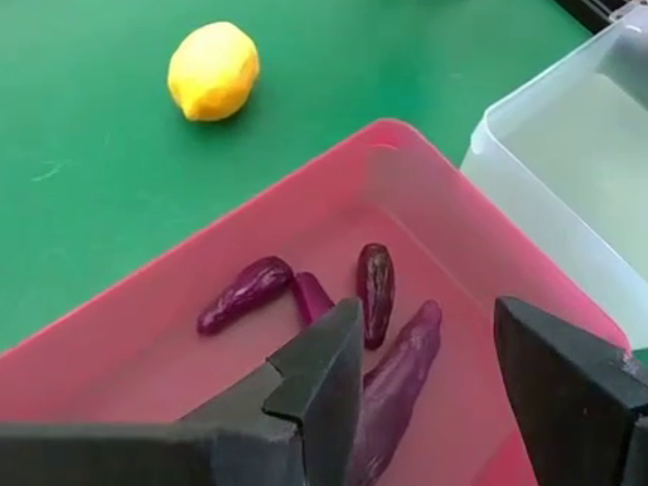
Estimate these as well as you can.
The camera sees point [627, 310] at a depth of 0.27 metres.
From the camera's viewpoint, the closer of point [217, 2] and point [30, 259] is point [30, 259].
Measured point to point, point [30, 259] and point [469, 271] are 0.24 metres apart.
